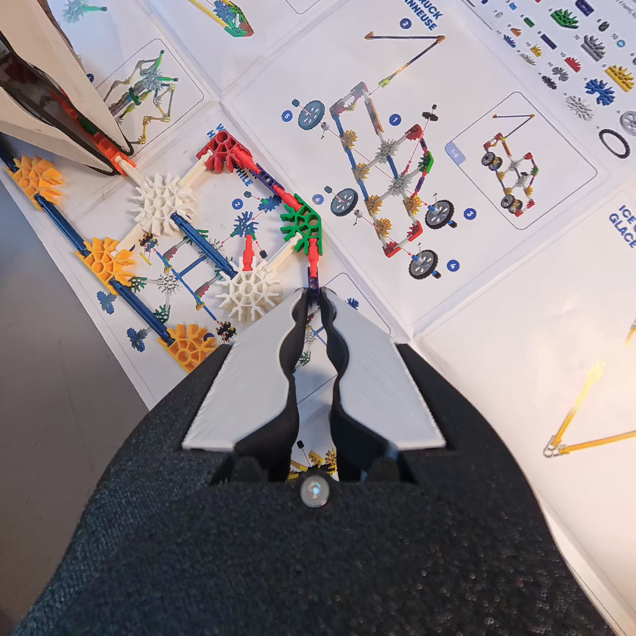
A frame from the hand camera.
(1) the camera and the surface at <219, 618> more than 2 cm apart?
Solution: yes
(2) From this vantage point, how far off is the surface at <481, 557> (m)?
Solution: 0.043 m
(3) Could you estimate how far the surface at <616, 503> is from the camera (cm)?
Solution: 13.3 cm
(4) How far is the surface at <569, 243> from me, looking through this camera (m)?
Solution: 0.145 m
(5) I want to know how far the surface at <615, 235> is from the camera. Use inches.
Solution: 5.6 in
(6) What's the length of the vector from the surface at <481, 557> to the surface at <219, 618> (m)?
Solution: 0.041 m
